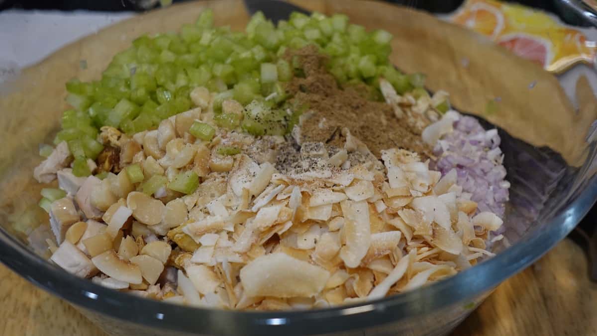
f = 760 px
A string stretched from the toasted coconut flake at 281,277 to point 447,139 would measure 137 mm.
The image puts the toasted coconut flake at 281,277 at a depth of 270 mm.
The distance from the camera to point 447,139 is 369 mm.
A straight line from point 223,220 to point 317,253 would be 42 mm long.
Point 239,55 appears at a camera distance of 372 mm.
